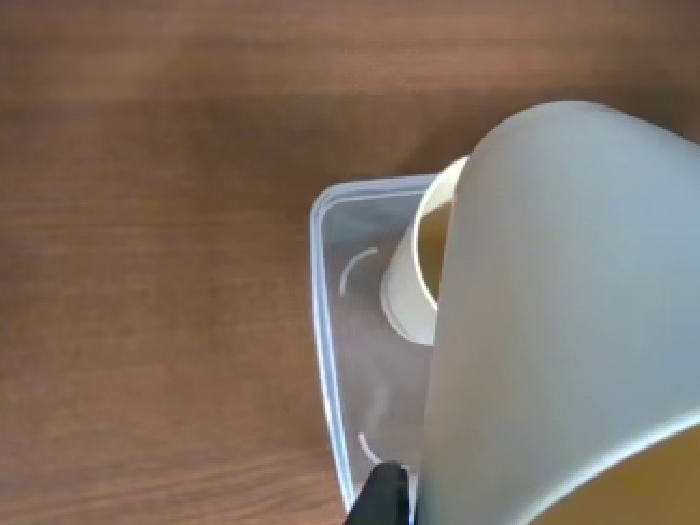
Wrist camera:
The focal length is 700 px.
Input: Which sits in front relative to the camera, point 175,351 or point 457,483?
Output: point 457,483
Input: Tell me the distance between the camera and point 154,168. In inches, please. Just the number.
Output: 18.7
Input: Depth reading at point 205,289 (inches)? Just the number.
Output: 18.2
